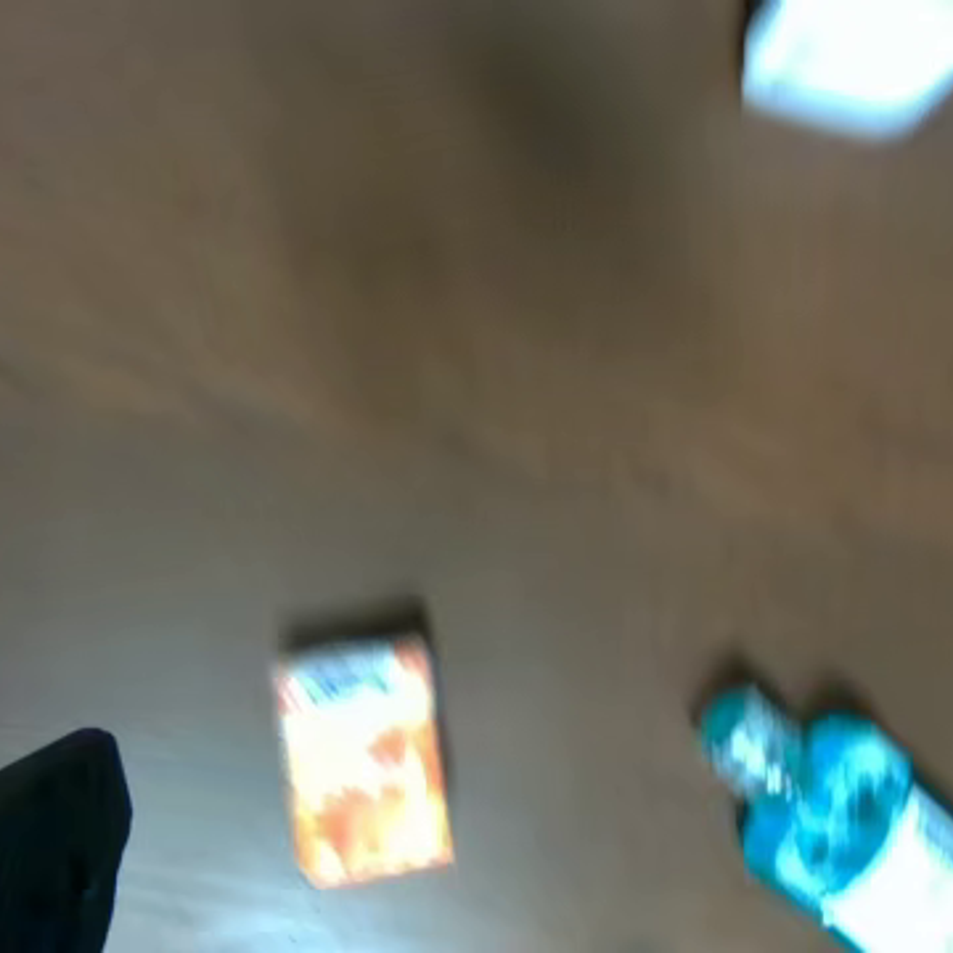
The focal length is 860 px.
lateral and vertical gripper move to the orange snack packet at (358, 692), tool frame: Left 2.4in, down 4.8in.
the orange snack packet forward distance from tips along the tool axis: 6.3in.
